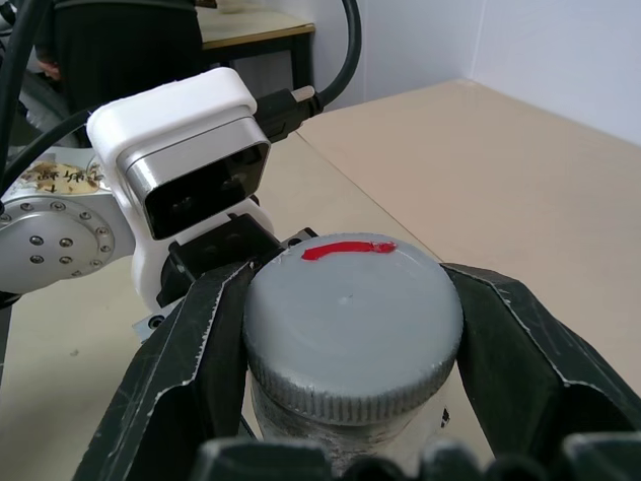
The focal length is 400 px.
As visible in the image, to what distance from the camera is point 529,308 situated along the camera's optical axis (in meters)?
0.069

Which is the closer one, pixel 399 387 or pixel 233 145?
pixel 399 387

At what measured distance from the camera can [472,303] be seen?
0.270ft

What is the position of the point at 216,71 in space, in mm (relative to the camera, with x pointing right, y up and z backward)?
(-30, 50, -116)

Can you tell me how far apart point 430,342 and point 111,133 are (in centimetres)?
9.4

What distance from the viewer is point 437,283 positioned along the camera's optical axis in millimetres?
89

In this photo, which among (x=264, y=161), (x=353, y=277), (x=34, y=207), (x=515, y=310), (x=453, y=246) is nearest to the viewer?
(x=515, y=310)

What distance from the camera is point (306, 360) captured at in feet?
0.246

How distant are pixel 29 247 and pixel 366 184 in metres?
0.372

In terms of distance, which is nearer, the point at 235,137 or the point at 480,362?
the point at 480,362

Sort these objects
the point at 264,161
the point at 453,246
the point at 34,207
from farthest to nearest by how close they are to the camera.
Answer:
the point at 453,246, the point at 34,207, the point at 264,161

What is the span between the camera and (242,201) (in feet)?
0.487

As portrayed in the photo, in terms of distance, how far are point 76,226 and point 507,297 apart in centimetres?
18.5

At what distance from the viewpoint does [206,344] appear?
6.3 centimetres

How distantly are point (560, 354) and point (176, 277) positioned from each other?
0.417 feet

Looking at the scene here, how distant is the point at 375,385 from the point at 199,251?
0.093m

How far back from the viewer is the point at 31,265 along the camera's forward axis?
19.0cm

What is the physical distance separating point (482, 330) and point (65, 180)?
0.182 meters

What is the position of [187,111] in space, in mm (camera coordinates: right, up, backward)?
(-36, 35, -108)

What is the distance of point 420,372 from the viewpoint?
0.241 feet

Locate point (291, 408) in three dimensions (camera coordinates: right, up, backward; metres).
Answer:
(-0.005, -0.032, -0.075)

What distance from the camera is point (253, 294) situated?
0.292ft
